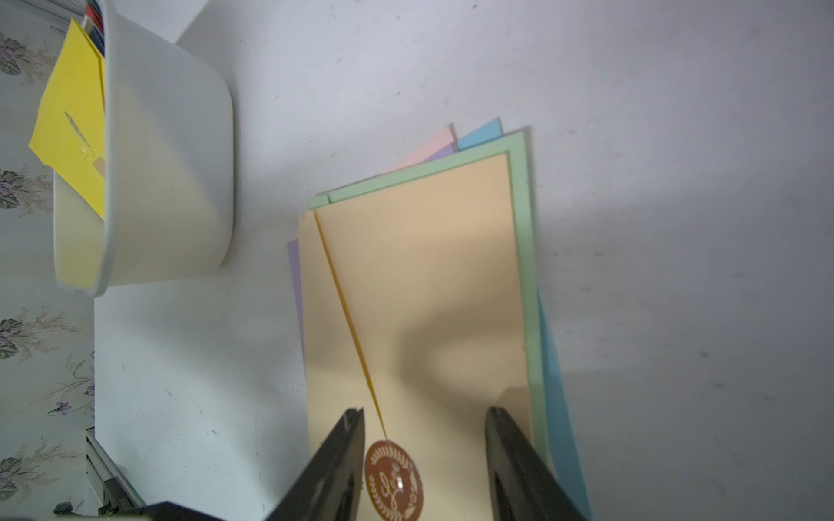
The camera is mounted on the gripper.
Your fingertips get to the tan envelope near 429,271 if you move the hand 0 cm right, 3 cm up and 4 cm forward.
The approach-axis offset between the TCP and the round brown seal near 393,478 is 1 cm.
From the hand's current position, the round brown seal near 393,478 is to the left.
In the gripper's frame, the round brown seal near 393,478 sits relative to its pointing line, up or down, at 4 cm down.
